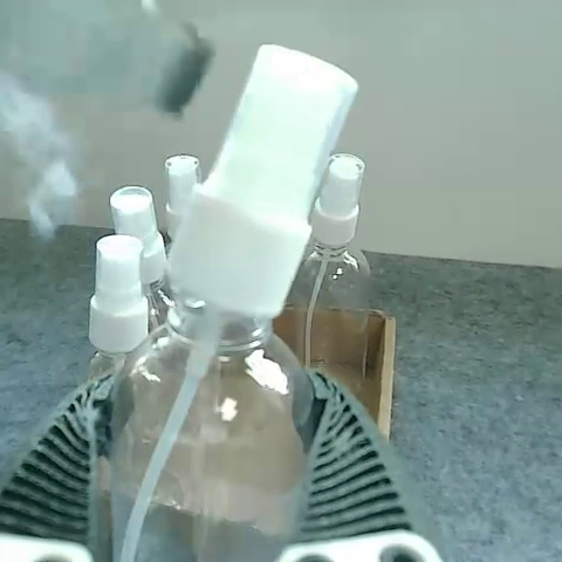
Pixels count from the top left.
> Always grabbing the leftmost remaining item in view, which of the bottle at (212, 397) or the white spray top fitted at (118, 309) gets picked second?
the bottle
> For someone facing the camera, would it be right to tell them the bottle at (212, 397) is on their right compared to the white spray top fitted at (118, 309)?
no
